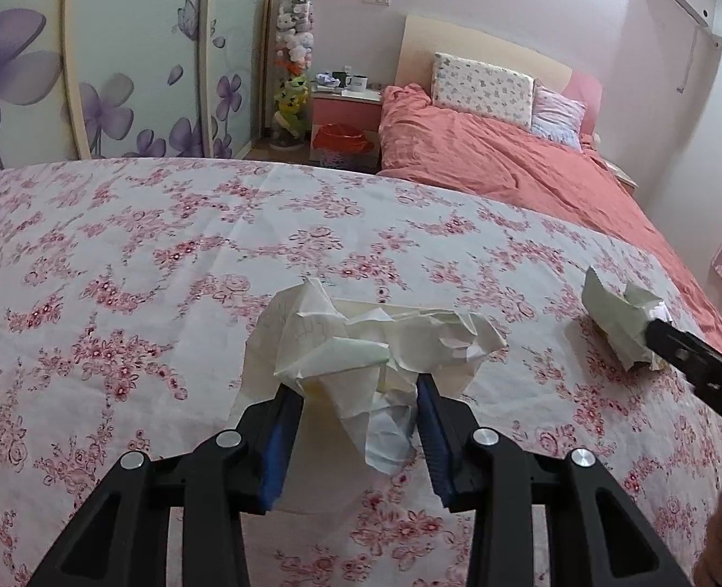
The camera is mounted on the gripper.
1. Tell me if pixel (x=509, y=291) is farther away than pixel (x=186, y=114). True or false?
false
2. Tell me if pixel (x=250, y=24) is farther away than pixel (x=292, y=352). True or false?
true
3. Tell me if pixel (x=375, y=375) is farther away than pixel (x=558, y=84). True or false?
false
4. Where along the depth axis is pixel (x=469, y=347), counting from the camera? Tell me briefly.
Looks like 109 millimetres.
